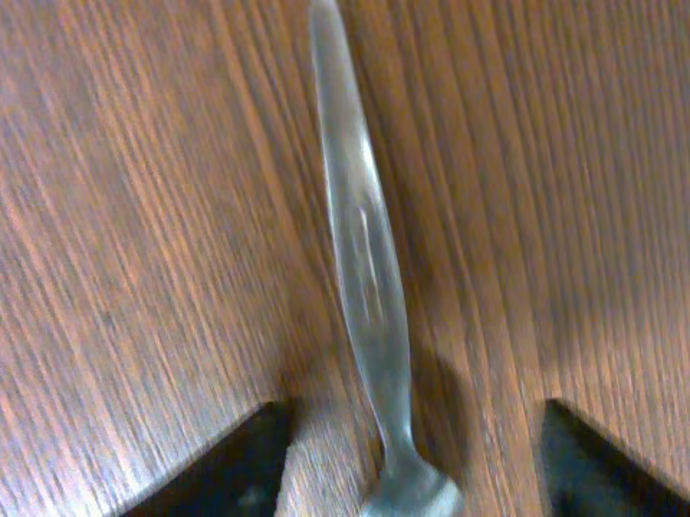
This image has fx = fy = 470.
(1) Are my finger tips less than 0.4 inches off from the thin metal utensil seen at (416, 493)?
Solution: Nope
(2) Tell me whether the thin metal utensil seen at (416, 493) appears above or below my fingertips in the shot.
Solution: Below
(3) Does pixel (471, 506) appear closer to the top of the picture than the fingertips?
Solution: Nope
